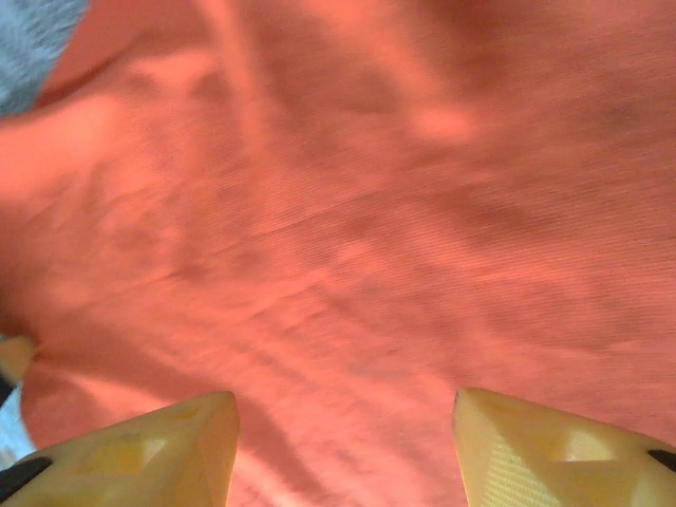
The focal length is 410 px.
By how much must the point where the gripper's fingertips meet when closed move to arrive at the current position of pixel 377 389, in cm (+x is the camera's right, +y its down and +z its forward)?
(1.4, 2.0, 7.4)

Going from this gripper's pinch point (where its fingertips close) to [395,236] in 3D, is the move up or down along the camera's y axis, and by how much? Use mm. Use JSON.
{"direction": "up", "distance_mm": 42}

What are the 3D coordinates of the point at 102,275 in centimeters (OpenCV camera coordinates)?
(-14.4, 1.3, 24.8)

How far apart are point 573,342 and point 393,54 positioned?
0.104 m

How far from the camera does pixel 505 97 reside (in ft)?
0.376

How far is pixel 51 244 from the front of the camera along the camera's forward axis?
0.886 ft

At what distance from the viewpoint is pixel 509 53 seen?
111mm

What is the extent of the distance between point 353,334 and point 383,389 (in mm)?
25

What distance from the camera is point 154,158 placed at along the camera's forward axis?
0.642 feet

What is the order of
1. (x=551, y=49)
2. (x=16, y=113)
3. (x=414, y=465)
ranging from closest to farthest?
(x=551, y=49)
(x=414, y=465)
(x=16, y=113)

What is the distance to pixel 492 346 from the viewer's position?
137 millimetres

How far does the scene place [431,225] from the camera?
13.6 cm

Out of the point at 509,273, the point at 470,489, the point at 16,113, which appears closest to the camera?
the point at 470,489

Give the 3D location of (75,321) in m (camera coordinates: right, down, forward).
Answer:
(-0.185, 0.048, 0.284)

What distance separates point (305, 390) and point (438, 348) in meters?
0.071

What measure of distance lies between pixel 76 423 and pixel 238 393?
0.704 feet

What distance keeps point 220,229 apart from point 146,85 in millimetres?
73

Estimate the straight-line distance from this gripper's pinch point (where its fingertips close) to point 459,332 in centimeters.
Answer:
6.3

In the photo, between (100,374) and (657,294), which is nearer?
(657,294)

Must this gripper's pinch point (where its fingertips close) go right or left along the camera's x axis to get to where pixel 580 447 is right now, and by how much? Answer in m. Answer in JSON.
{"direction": "right", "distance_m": 0.040}

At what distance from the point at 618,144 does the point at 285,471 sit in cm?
20.4

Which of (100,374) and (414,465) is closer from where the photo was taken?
(414,465)

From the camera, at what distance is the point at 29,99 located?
23.6 centimetres

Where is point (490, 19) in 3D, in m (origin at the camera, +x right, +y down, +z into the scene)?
(0.041, -0.064, 0.111)

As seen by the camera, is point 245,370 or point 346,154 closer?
point 346,154

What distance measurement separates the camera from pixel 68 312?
0.286 m

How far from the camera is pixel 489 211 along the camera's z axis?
12.6 centimetres
